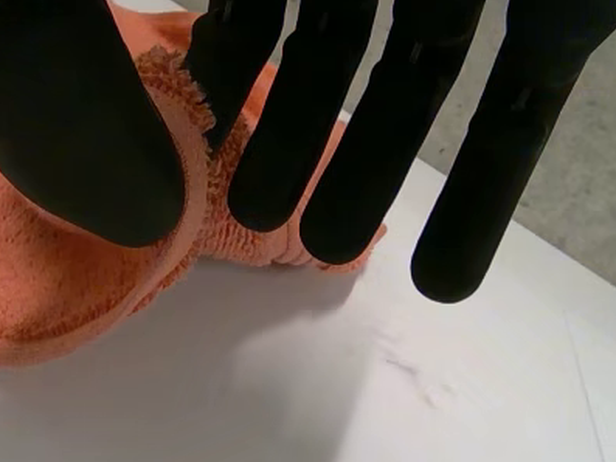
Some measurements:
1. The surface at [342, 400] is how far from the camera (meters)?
Around 0.226 m.
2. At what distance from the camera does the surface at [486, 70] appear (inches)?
Roughly 23.2 in from the viewpoint.
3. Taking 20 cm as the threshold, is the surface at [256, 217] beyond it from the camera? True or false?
False
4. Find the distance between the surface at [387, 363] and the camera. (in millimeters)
Its depth is about 263 mm.
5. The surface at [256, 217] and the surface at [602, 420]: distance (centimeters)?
About 27.5 cm apart.
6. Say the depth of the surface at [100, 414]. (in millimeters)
Depth: 162 mm.
